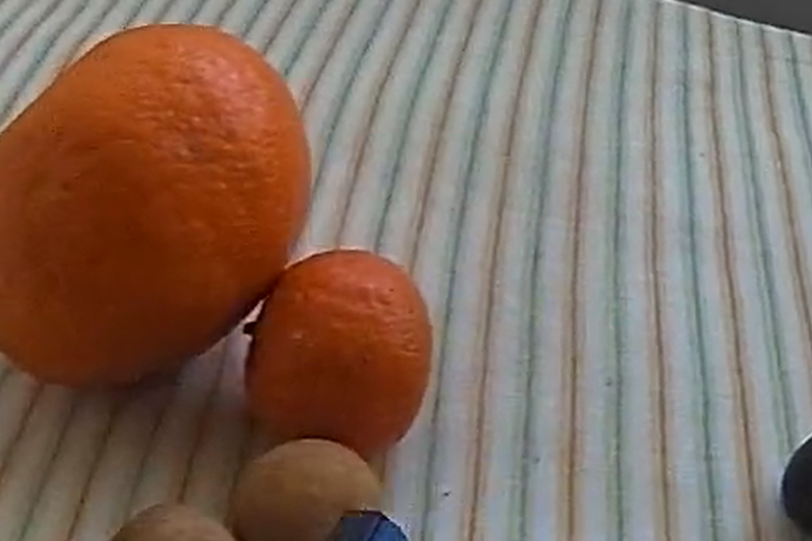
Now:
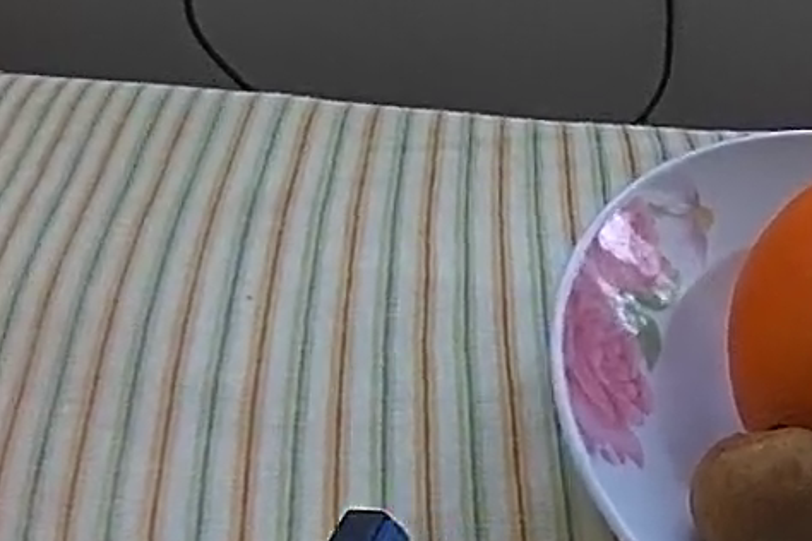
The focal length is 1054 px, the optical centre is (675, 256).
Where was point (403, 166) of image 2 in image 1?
[798, 73]
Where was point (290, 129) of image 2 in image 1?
[697, 28]
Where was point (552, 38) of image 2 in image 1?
out of view
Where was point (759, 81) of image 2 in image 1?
out of view
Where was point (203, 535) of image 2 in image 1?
[702, 334]
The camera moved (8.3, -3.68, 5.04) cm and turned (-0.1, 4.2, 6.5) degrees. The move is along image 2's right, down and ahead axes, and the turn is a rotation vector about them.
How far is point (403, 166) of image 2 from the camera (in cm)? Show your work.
Same point in image 1: (798, 73)
Lens distortion: small
Without the rotation = (798, 73) rotated by (0.1, -4.2, -6.5) degrees = (699, 64)
Parallax in x = 699 − 403 = 296 px
Pixels from centre = 699 − 675 = 24 px
Depth = (focal length × move right − pixels from centre × move ahead) / parallax = (1054 × 8.3 − 24 × 5.04) / 296 = (8748.2 − 120.96) / 296 = 8627.24 / 296 = 29.1 cm
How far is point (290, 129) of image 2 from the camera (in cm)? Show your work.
Same point in image 1: (697, 28)
Lens distortion: too large to triangulate
Depth by eye ≈ 28.4 cm
